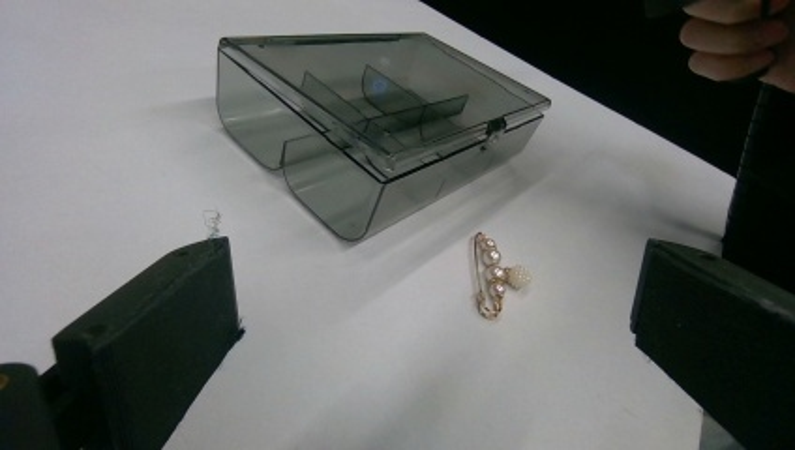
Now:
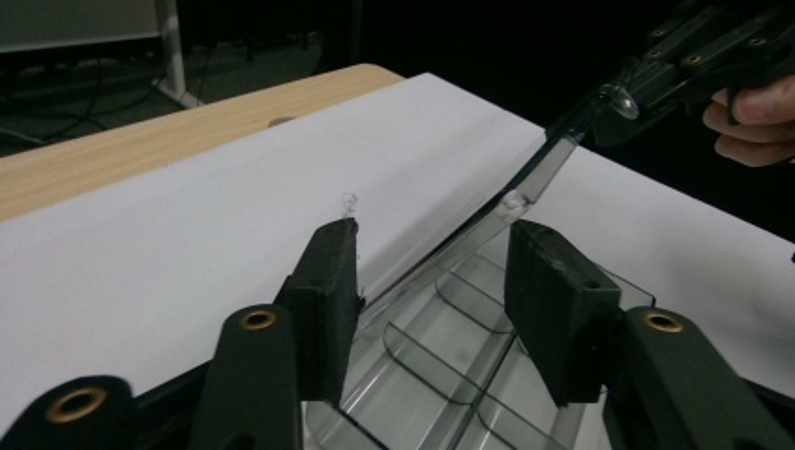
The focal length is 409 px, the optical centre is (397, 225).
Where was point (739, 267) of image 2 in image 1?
[661, 168]
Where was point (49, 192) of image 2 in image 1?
out of view
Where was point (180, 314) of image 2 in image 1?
[141, 53]
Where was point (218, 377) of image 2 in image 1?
on the gripper
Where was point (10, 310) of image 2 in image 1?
[0, 12]
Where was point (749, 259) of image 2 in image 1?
[672, 167]
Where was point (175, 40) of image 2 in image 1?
out of view
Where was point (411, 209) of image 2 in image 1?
hidden
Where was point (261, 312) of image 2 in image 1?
on the gripper
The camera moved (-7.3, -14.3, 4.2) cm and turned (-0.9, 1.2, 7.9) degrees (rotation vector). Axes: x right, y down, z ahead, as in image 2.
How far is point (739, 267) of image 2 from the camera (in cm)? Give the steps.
Same point in image 1: (661, 168)
Lens distortion: small
Without the rotation = (661, 168) rotated by (0.9, -1.2, -7.9) degrees = (639, 127)
Shift in y = 127 - 267 = -140 px
Pixels from centre = 127 - 225 = -98 px
Depth = (focal length · move down - pixels from centre · move ahead) / shift = (409 · (-14.3) - (-98) · 4.2) / (-140) = (-5848.7 - (-411.6)) / (-140) = -5437.1 / (-140) = 38.8 cm
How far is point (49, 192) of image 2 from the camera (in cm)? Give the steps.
Same point in image 1: out of view, so can't triangulate
Estimated depth ≈ 29.2 cm
